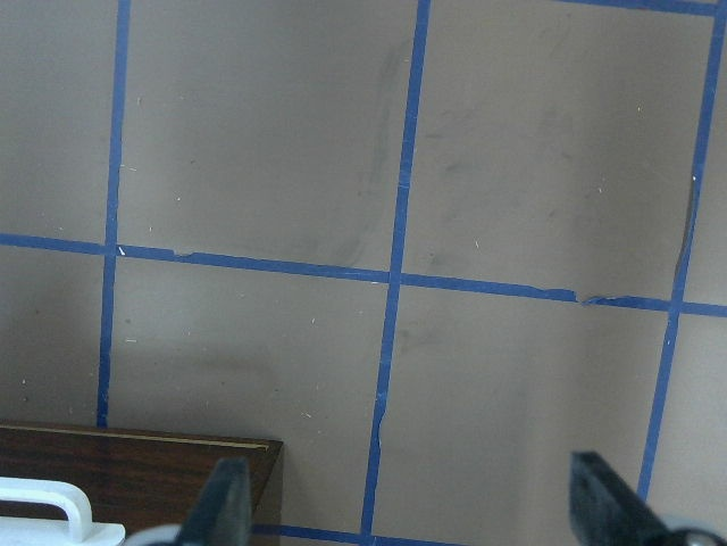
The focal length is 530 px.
1. Measure how far the handle seen at (64, 495) is from the gripper's fingertips.
The handle seen at (64, 495) is 237 mm away.
